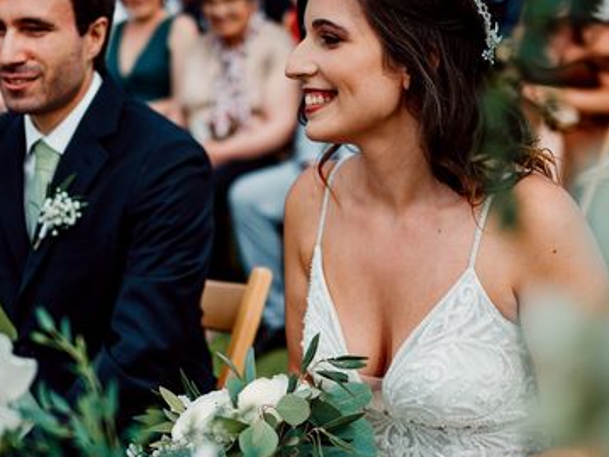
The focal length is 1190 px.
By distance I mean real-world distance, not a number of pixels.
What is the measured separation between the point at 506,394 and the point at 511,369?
0.05 metres

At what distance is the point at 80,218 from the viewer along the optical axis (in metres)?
2.80

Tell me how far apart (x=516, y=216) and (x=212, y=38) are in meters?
5.78

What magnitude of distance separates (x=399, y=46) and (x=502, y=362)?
61cm

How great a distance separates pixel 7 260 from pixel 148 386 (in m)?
0.50

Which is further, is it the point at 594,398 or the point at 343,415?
the point at 343,415

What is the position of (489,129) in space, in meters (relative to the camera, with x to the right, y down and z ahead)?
(0.10, -0.05, 0.64)

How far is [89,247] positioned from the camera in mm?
2806

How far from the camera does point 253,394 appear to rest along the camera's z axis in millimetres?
1706

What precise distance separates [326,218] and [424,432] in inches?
20.2

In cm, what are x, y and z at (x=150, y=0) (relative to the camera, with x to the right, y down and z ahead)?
(-86, -127, 661)

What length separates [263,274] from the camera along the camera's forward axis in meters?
2.91

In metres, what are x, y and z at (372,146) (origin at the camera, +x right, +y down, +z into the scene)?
(0.13, -0.16, 2.33)

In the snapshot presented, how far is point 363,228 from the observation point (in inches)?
95.4

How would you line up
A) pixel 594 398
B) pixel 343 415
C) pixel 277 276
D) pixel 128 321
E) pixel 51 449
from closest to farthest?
pixel 594 398
pixel 51 449
pixel 343 415
pixel 128 321
pixel 277 276

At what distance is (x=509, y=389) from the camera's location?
221cm

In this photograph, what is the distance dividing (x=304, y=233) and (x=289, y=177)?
3.49 meters

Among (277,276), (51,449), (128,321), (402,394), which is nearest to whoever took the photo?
(51,449)

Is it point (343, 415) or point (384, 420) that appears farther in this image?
point (384, 420)

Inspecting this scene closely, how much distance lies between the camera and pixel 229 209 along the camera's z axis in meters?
6.07

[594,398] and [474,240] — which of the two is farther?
[474,240]

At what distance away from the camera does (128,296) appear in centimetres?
269

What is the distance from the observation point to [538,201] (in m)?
1.93
